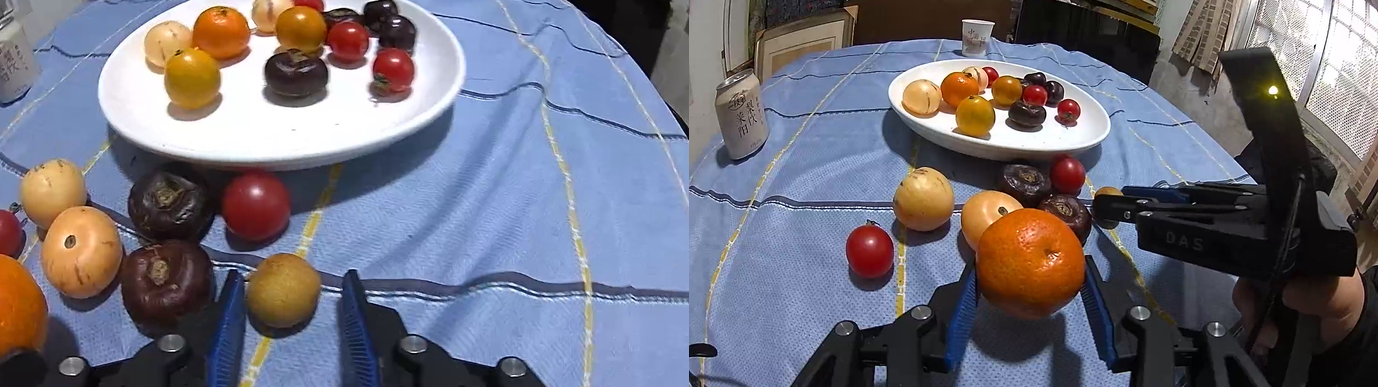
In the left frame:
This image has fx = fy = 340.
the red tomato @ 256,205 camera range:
14.4 cm
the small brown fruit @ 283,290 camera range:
11.8 cm
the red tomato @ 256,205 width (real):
3.1 cm
